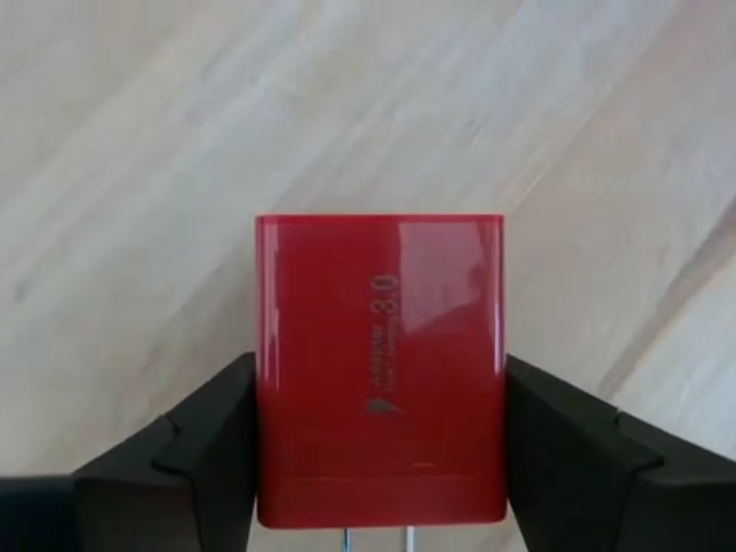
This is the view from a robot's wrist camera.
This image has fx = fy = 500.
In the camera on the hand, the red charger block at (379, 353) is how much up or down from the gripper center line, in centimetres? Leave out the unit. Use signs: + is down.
-1.4
